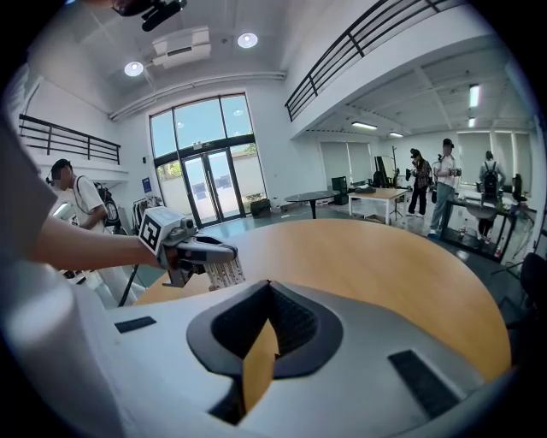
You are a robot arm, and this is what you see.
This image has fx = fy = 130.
(1) What distance is the point at (289,179) from the camera at?
Solution: 3.97 m
(2) The card at pixel (225,272) is less than 0.1 m from camera, true? Yes or no?
Solution: no
(3) Between the point at (182,209) and the point at (318,174), which is further from where the shot was taken?
Solution: the point at (318,174)
(4) Camera-to-point at (255,276) range?
Solution: 0.33 m
(5) Determine whether the point at (309,156) is located at a distance greater than 8 m from the camera. Yes or no?
Solution: no
(6) Camera distance of the point at (320,156)?
Solution: 4.03 m
(7) Depth reading at the point at (381,208)?
Solution: 3.08 m
(8) Find the real distance, not the image one, between the point at (289,179) and the card at pixel (225,272).
Solution: 4.03 m
